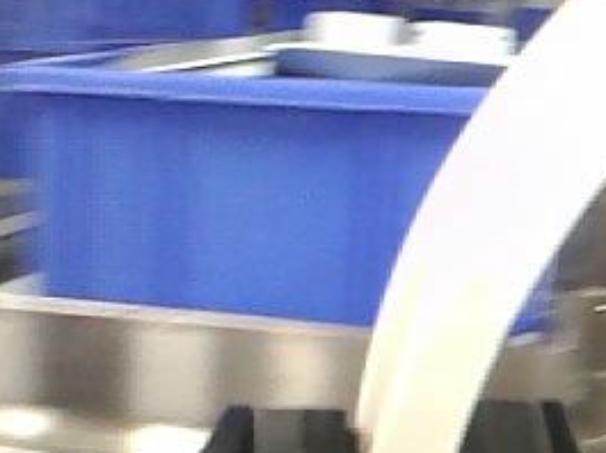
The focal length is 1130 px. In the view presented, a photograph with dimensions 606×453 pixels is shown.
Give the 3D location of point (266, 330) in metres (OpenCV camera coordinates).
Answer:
(-0.022, 0.064, 0.686)

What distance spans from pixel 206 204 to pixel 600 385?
273 millimetres

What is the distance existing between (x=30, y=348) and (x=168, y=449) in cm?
11.0

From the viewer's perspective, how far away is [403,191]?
0.674 m

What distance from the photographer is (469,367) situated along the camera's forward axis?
9.4cm

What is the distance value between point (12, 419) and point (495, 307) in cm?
67.7

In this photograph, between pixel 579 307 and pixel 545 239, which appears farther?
pixel 579 307

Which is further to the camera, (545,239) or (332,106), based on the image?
(332,106)

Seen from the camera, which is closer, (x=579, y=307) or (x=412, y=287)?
(x=412, y=287)

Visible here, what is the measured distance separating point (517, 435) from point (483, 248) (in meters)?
0.020

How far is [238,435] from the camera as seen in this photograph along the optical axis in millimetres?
108

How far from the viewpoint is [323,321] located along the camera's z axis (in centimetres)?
70.2

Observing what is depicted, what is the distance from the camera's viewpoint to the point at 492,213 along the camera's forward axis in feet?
0.316

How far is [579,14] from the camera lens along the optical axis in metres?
0.101

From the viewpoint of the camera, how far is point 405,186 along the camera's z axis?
2.209 ft

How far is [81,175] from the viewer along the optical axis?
0.732 m

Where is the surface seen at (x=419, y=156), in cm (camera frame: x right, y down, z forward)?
(7.1, -4.2, 66.6)

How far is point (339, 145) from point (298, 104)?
0.117ft

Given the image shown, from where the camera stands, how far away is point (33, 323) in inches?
28.25

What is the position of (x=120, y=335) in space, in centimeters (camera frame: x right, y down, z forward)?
(-11.4, 6.8, 70.9)
